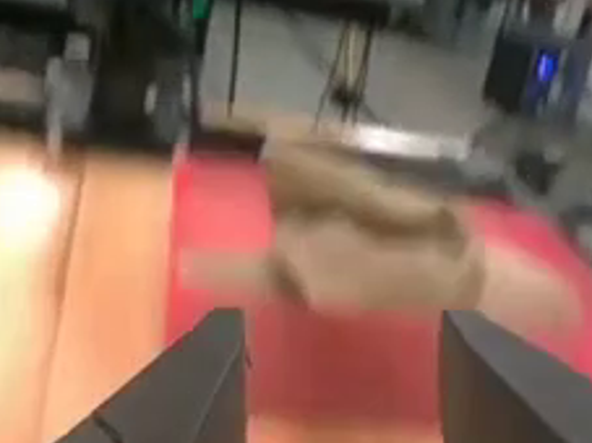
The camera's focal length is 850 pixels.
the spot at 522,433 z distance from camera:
3 inches.
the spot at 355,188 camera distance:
18 inches.
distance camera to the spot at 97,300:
19 inches.
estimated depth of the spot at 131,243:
22 inches.
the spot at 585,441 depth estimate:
3 inches.
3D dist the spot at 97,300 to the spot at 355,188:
6 inches.
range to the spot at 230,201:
22 inches.
